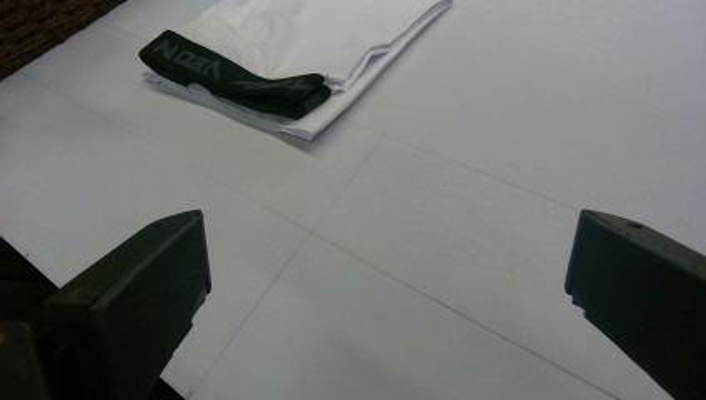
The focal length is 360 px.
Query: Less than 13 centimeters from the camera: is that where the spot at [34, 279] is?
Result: no
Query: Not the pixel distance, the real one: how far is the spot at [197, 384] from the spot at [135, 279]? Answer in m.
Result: A straight line from the spot at [197, 384] to the spot at [135, 279] would be 0.152 meters long.
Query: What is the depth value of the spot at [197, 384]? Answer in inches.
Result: The spot at [197, 384] has a depth from the camera of 7.2 inches.
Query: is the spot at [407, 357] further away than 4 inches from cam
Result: yes
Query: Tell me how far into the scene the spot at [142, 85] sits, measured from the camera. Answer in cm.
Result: The spot at [142, 85] has a depth from the camera of 32.0 centimeters.
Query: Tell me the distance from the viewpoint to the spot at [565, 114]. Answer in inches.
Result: The depth of the spot at [565, 114] is 10.2 inches.
